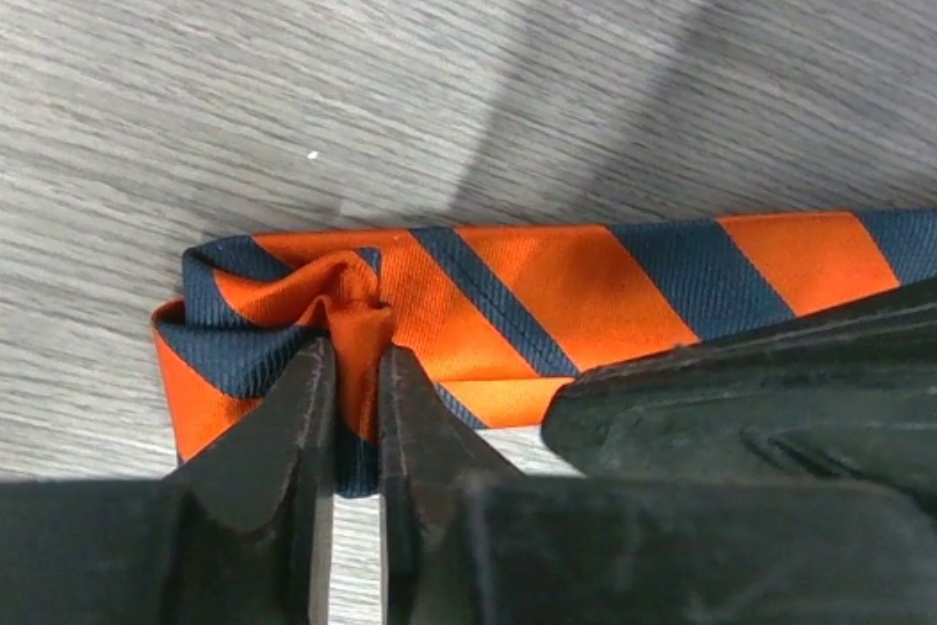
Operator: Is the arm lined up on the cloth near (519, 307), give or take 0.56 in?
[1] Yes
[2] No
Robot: [2] No
